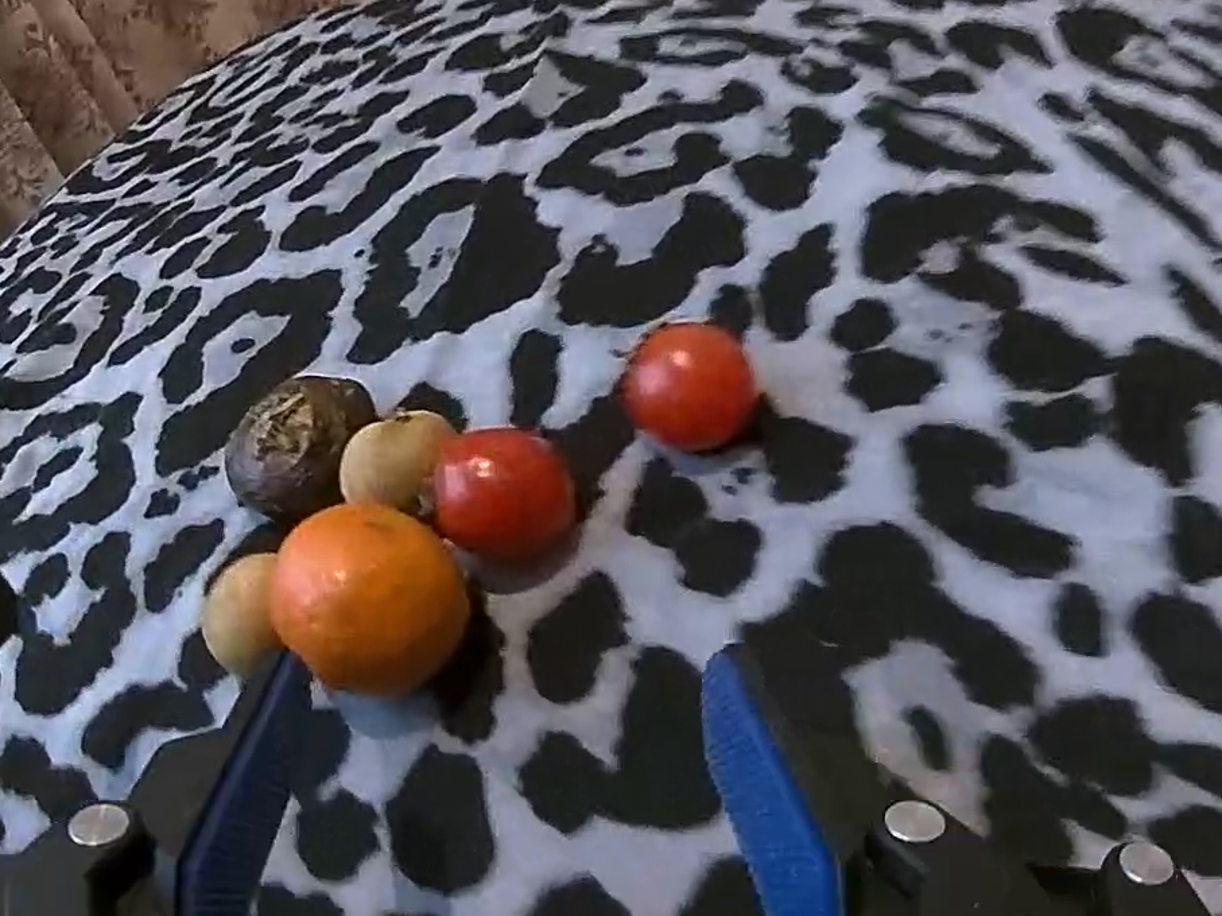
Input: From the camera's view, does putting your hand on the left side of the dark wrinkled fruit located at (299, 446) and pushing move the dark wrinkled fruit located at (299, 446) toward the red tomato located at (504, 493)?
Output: yes
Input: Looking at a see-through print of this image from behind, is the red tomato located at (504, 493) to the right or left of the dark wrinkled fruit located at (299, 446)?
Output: left
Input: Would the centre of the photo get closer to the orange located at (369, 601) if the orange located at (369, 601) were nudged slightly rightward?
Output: yes
